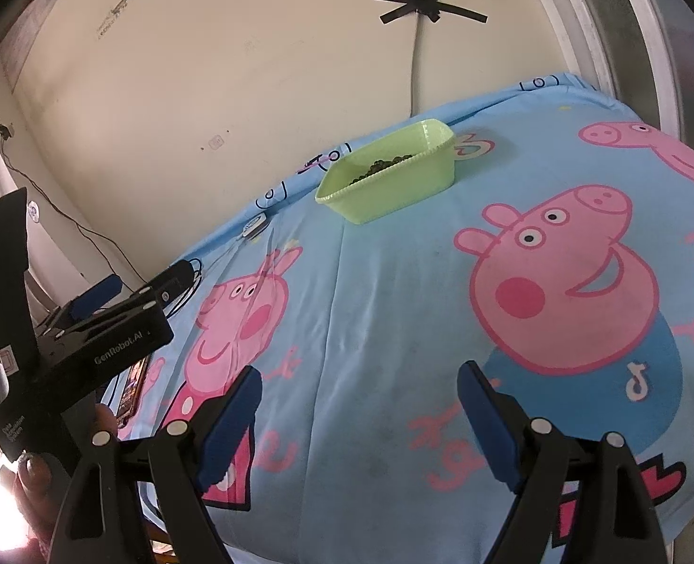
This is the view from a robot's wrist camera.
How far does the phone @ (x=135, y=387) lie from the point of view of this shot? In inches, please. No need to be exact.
15 in
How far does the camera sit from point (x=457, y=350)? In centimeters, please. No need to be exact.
16 cm
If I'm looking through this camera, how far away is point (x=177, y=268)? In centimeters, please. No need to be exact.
16 cm
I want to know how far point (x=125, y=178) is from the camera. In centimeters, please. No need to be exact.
58 cm
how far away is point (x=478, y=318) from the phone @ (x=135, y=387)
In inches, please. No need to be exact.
21 in
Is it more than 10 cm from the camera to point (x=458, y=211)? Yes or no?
yes
